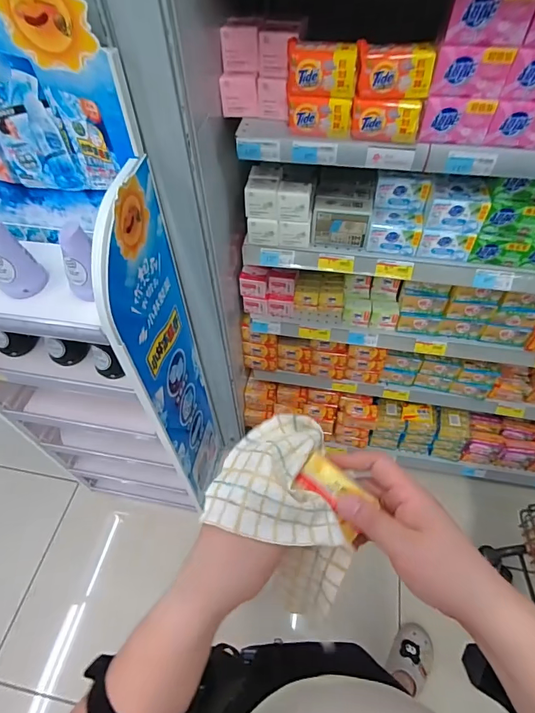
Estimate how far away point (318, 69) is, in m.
0.627
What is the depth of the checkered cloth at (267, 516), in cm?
34.3
